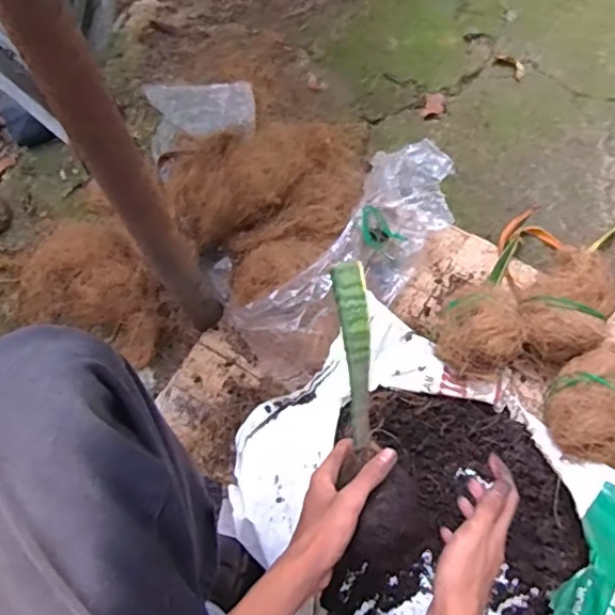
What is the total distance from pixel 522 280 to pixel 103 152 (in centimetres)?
61.3

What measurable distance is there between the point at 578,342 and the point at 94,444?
616mm

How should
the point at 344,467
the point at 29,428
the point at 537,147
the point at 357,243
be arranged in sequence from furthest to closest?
the point at 537,147, the point at 357,243, the point at 344,467, the point at 29,428

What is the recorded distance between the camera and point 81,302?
804 millimetres

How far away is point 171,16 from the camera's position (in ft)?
3.866

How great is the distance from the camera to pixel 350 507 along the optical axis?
511 millimetres

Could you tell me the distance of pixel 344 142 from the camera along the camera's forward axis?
3.301 feet

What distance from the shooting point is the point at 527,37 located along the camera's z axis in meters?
1.150

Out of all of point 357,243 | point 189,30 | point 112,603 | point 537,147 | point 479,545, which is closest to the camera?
point 112,603

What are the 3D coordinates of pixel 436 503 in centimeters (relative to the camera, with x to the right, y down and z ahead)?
(15.4, 23.5, 72.0)

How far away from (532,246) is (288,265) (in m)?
0.384

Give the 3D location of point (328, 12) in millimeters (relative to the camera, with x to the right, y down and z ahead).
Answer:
(41, -583, 1188)

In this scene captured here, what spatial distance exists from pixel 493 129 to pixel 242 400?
0.649 meters

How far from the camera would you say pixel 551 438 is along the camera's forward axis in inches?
28.86

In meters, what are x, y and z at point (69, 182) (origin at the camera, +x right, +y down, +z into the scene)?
(-0.383, -0.202, 0.970)

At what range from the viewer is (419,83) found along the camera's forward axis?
3.605 feet

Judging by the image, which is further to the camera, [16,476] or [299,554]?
[299,554]

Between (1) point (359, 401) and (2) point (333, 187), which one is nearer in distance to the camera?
(1) point (359, 401)

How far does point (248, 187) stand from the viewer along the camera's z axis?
832 mm

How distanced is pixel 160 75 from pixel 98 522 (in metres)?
0.918

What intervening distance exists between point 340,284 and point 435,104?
0.636 meters

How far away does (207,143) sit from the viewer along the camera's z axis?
881mm

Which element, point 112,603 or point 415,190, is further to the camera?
point 415,190
